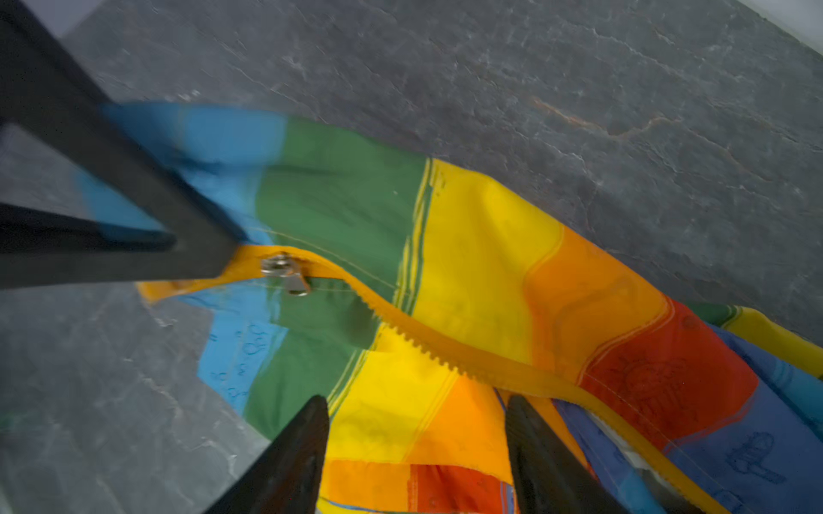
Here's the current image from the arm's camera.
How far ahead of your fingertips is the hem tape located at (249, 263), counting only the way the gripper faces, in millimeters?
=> 30 millimeters
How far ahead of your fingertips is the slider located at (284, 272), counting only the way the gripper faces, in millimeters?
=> 33 millimeters
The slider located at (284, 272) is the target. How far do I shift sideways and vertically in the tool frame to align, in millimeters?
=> left: 49 millimeters; up: 30 millimeters
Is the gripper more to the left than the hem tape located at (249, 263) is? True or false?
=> false
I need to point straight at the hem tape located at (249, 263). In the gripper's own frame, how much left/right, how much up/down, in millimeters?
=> left: 59 millimeters; up: 36 millimeters
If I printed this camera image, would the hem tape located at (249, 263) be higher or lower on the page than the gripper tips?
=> higher
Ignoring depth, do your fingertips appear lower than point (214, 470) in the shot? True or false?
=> false
